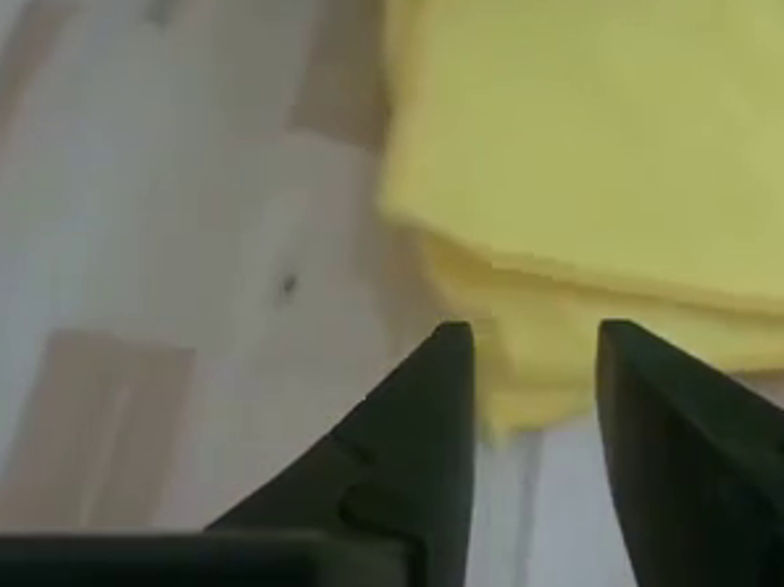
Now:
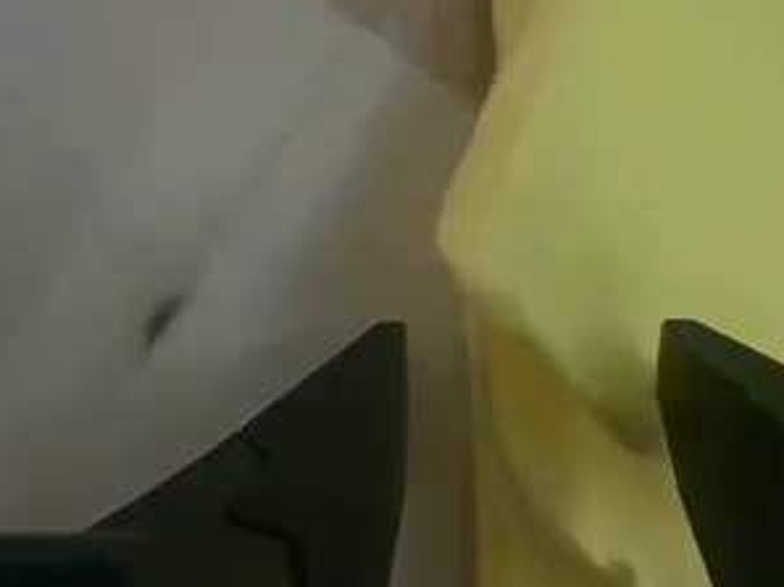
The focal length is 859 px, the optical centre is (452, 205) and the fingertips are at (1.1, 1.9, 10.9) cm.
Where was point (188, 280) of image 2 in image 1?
[296, 265]
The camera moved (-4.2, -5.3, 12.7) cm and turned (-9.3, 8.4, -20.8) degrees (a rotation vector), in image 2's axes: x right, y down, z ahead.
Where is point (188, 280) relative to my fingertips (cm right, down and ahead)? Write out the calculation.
Same point in image 1: (296, 265)
Lens distortion: small
Corrected for the turn = (296, 265) rotated by (9.3, -8.4, 20.8) degrees = (176, 42)
Parallax in y = 42 − 280 = -238 px
Pixels from centre = 42 − 205 = -163 px
Depth = (focal length × move down − pixels from centre × move ahead) / parallax = (859 × (-5.3) − (-163) × 12.7) / (-238) = (-4552.7 − (-2070.1)) / (-238) = -2482.6 / (-238) = 10.4 cm
Right of the camera = (x − centre x) × depth / focal length = (188 − 452) × 10.4 / 859 = -3.2 cm
Down from the camera = (y − centre y) × depth / focal length = (280 − 205) × 10.4 / 859 = 0.9 cm
Offset = (right, down, depth) − fingertips = (-3.2, 0.9, 10.4) − (1.1, 1.9, 10.9) = (-4.3, -1.0, -0.5) cm
Would the fingertips close on that exact spot? maybe
